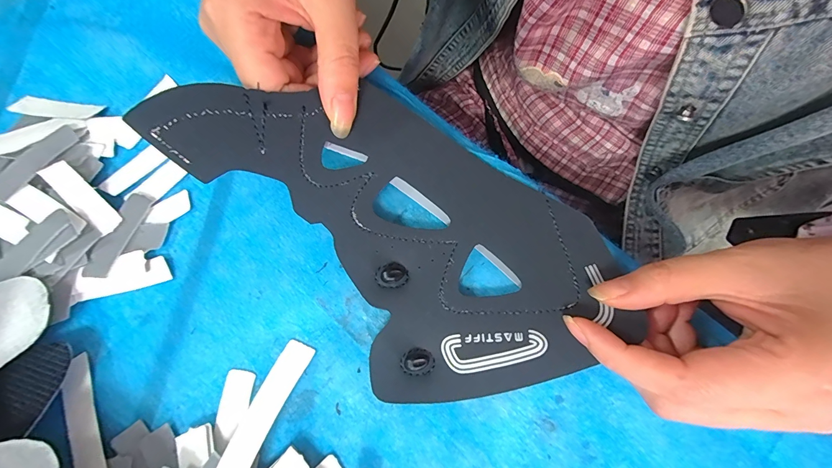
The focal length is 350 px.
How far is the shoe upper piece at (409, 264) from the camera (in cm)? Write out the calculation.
Endpoints: (126, 116), (641, 339)
Actual size ≈ 25.7 cm
Size in the image = √((641 - 126)² + (339 - 116)²) = 561 px
Distance from the camera = focal length × actual size / size in the image = 350 × 25.7 / 561 = 16.0 cm
